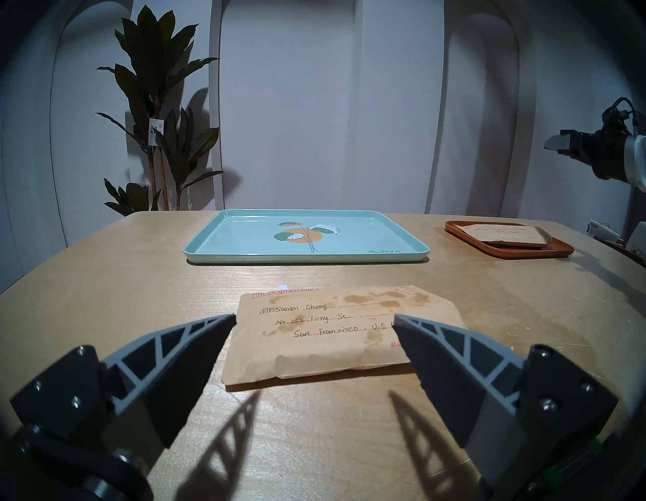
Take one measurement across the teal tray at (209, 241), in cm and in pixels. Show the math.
Real size: about 34.5 cm
Opposite edges: (193, 237), (415, 236)
Size in the image = sqrt((415 - 193)^2 + (237 - 236)^2) = 222 px
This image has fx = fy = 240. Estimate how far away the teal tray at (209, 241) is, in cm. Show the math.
Distance from the camera = focal length * real size / size in the image = 240 * 34.5 / 222 = 37.3 cm
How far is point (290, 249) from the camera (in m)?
0.351
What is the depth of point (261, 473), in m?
0.102
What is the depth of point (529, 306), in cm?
23.8
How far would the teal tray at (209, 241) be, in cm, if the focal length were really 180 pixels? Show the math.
Distance from the camera = focal length * real size / size in the image = 180 * 34.5 / 222 = 28.0 cm
